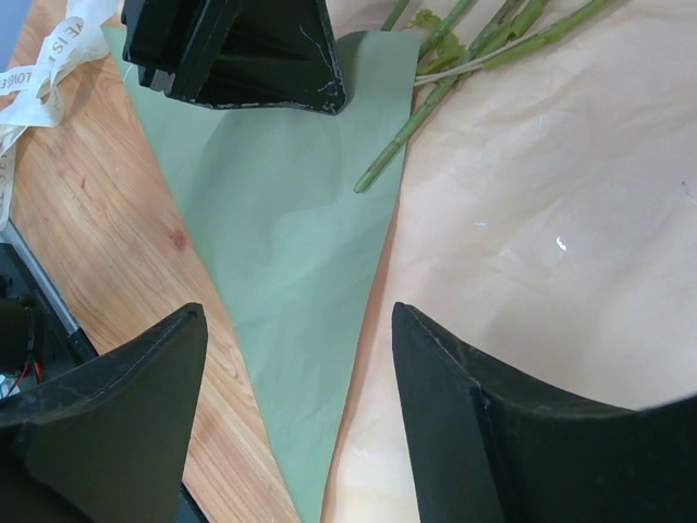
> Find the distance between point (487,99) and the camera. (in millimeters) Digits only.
210
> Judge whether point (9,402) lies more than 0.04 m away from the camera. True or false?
true
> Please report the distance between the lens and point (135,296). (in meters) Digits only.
0.317
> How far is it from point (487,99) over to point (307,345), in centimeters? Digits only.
14.5
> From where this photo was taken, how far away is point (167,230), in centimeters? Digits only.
30.8
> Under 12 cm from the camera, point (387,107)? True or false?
false
